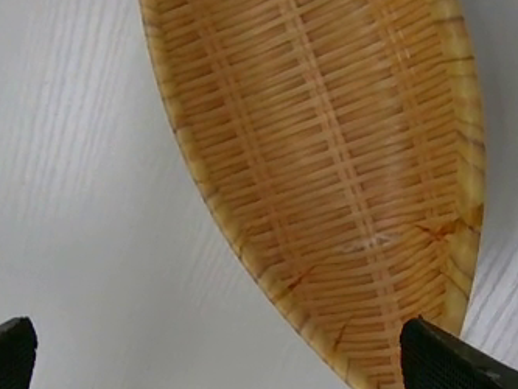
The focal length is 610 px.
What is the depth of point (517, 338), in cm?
23.7
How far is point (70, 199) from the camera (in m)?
0.291
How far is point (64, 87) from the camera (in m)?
0.277
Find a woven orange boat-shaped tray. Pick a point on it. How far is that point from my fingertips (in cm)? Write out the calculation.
Where the fingertips would meet: pixel (213, 332), depth ≈ 14.9 cm
Woven orange boat-shaped tray: pixel (310, 45), depth ≈ 22.9 cm
Forward = object depth - fingertip depth = 22.9 - 14.9 = 8.0 cm
Right of the fingertips ≈ 3.4 cm
Down from the fingertips ≈ -9.7 cm
Straight-line distance = √(forward² + right² + down²) = √(8.0² + 3.4² + (-9.7)²) = 13.0 cm
